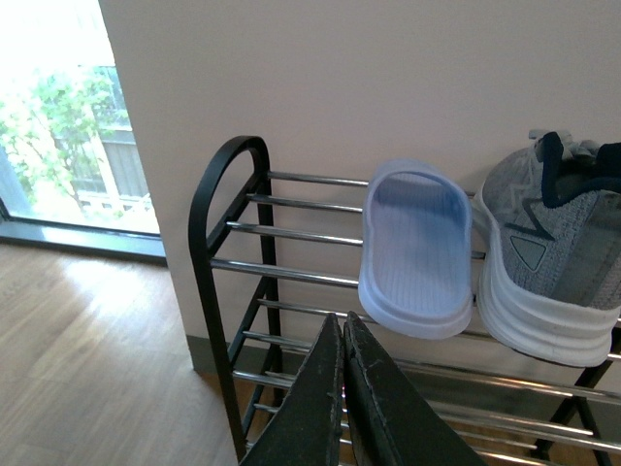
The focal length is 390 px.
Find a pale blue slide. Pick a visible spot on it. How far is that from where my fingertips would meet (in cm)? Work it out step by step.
Where the fingertips would meet: at (341, 324), depth ≈ 10.0 cm
Pale blue slide: at (414, 290), depth ≈ 27.8 cm
Ahead = object depth - fingertip depth = 27.8 - 10.0 = 17.8 cm
Right of the fingertips ≈ 6.7 cm
Down from the fingertips ≈ 1.6 cm
Distance = √(ahead² + right² + down²) = √(17.8² + 6.7² + 1.6²) = 19.1 cm
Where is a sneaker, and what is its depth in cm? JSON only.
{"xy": [546, 213], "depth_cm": 23.7}
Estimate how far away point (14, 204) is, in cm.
136.1
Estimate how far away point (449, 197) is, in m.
0.359
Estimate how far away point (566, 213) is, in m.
0.219
